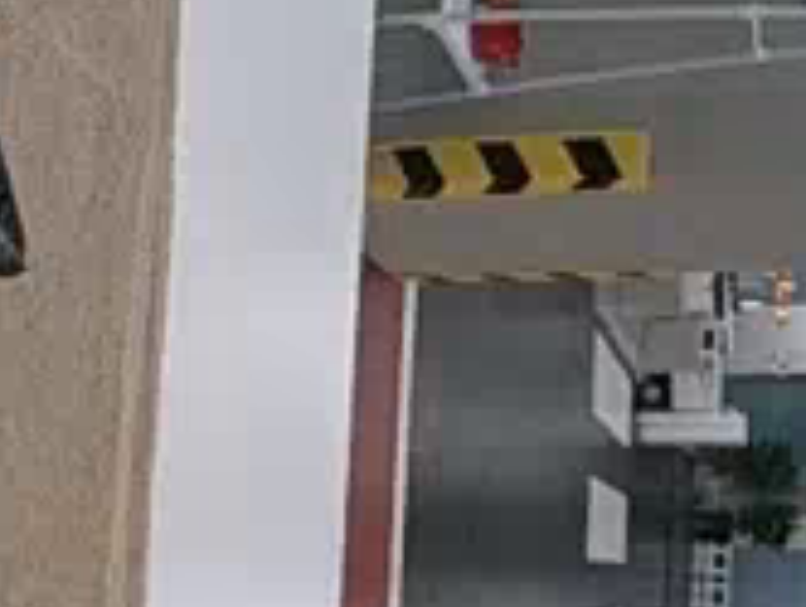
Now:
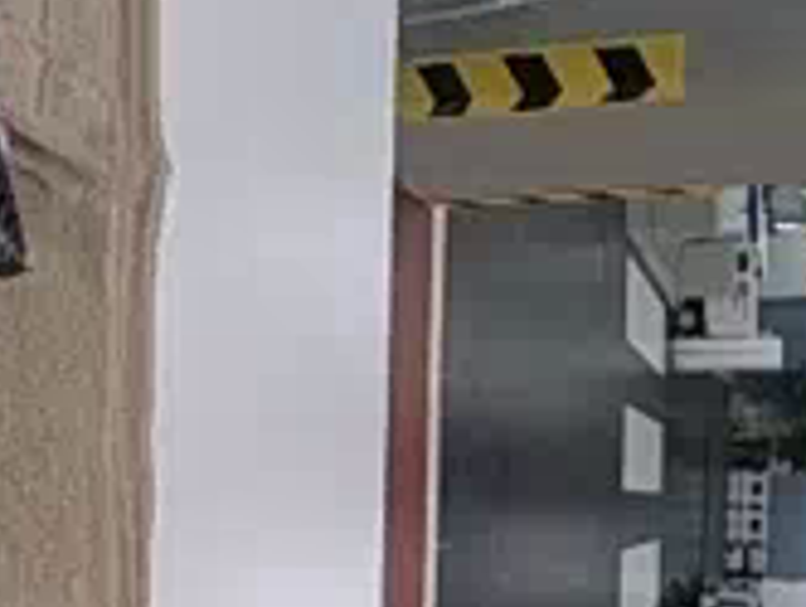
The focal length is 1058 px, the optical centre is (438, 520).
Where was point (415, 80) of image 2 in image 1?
[389, 162]
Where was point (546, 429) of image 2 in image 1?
[512, 499]
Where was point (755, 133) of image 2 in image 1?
[718, 223]
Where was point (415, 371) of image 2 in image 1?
[383, 440]
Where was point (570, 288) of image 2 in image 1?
[537, 362]
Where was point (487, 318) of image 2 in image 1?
[456, 388]
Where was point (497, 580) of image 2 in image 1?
out of view
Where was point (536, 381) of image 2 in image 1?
[503, 451]
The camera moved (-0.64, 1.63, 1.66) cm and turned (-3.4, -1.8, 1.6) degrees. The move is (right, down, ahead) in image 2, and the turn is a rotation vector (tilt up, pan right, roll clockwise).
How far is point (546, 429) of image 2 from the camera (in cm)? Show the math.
In image 1: (512, 499)
Lens distortion: small
Without the rotation = (512, 499) rotated by (3.4, 1.8, -1.6) degrees = (544, 433)
Parallax in y = 433 − 429 = 4 px, too small to triangulate
Depth ≈ 466.2 cm
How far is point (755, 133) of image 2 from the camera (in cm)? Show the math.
In image 1: (718, 223)
Lens distortion: small
Without the rotation = (718, 223) rotated by (3.4, 1.8, -1.6) degrees = (750, 143)
Parallax in y = 143 − 133 = 10 px
Pixels from centre = 143 − 520 = -377 px
Depth = (focal length × move down − pixels from centre × move ahead) ÷ parallax = (1058 × 1.63 − (-377) × 1.66) ÷ 10 = (1724.54 − (-625.82)) ÷ 10 = 2350.36 ÷ 10 = 235.0 cm
